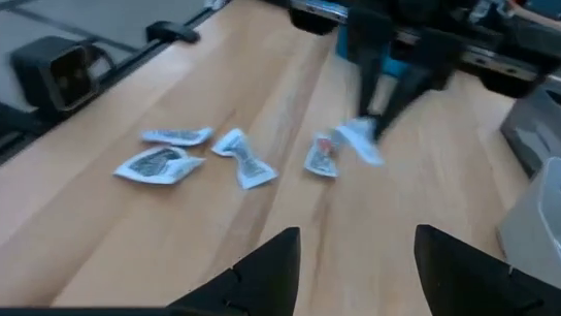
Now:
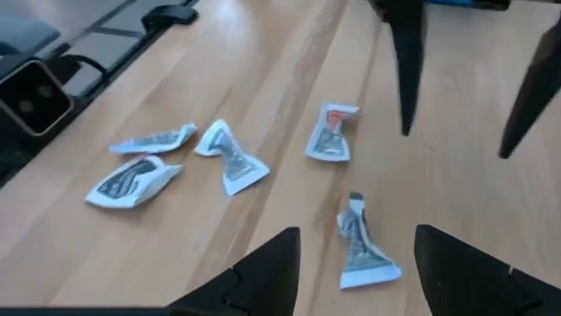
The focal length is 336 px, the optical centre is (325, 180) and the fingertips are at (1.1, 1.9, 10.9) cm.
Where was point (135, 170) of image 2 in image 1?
[165, 156]
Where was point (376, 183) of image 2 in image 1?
[356, 197]
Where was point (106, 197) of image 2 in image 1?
[138, 174]
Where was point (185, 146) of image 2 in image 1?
[203, 144]
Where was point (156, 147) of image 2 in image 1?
[179, 140]
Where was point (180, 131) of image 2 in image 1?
[200, 132]
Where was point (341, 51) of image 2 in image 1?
[323, 95]
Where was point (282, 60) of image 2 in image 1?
[276, 93]
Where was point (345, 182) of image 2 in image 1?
[333, 193]
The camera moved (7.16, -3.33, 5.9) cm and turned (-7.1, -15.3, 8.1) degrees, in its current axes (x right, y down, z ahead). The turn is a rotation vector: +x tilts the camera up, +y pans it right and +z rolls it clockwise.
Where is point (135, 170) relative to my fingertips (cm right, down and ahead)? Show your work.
Same point in image 1: (165, 156)
Lens distortion: small
With the camera's turn undone = (165, 156) rotated by (7.1, 15.3, -8.1) degrees = (259, 133)
Disparity in x = 259 − 135 = 124 px
Pixels from centre = 259 − 325 = -66 px
Depth = (focal length × move right − pixels from centre × move ahead) ÷ disparity = (336 × 7.16 − (-66) × 5.9) ÷ 124 = (2405.76 − (-389.4)) ÷ 124 = 2795.16 ÷ 124 = 22.5 cm
Right of the camera = (x − centre x) × depth ÷ focal length = (135 − 325) × 22.5 ÷ 336 = -12.7 cm
Down from the camera = (y − centre y) × depth ÷ focal length = (170 − 180) × 22.5 ÷ 336 = -0.7 cm
Offset = (right, down, depth) − fingertips = (-12.7, -0.7, 22.5) − (1.1, 1.9, 10.9) = (-13.8, -2.6, 11.6) cm
Is that point where the fingertips would close? no
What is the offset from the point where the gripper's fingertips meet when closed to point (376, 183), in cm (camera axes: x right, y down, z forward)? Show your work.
Same point in image 1: (356, 197)
Lens distortion: small
With the camera's turn undone = (356, 197) rotated by (7.1, 15.3, -8.1) degrees = (450, 143)
Disparity in x = 450 − 376 = 74 px
Pixels from centre = 450 − 325 = 125 px
Depth = (focal length × move right − pixels from centre × move ahead) ÷ disparity = (336 × 7.16 − 125 × 5.9) ÷ 74 = (2405.76 − 737.5) ÷ 74 = 1668.26 ÷ 74 = 22.5 cm
Right of the camera = (x − centre x) × depth ÷ focal length = (376 − 325) × 22.5 ÷ 336 = 3.4 cm
Down from the camera = (y − centre y) × depth ÷ focal length = (183 − 180) × 22.5 ÷ 336 = 0.2 cm
Offset = (right, down, depth) − fingertips = (3.4, 0.2, 22.5) − (1.1, 1.9, 10.9) = (2.3, -1.7, 11.6) cm
Is that point where the fingertips would close? no
